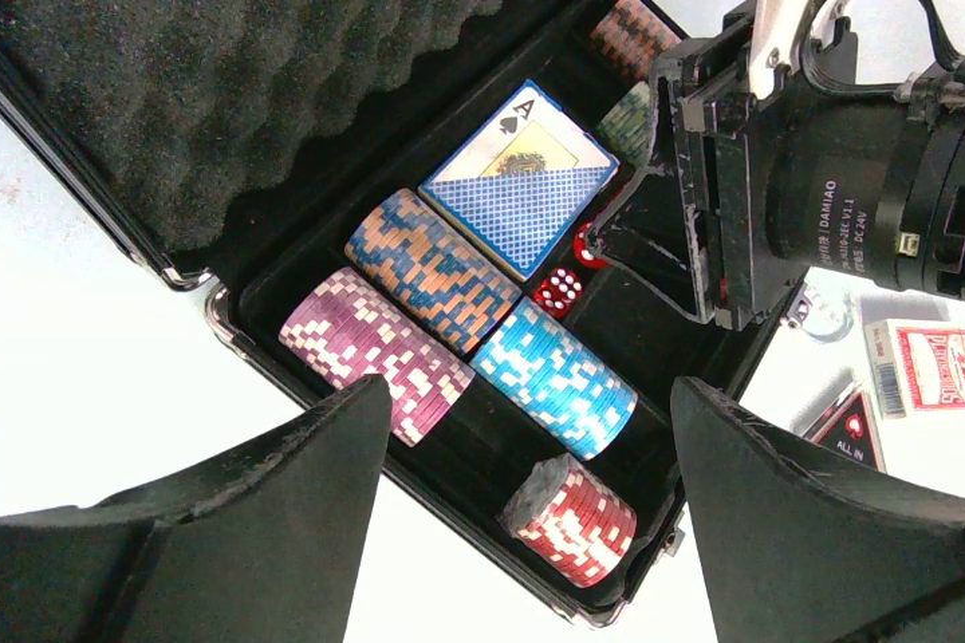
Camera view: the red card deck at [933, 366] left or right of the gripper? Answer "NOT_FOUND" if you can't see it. right
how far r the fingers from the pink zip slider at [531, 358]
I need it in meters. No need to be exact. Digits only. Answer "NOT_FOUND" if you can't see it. NOT_FOUND
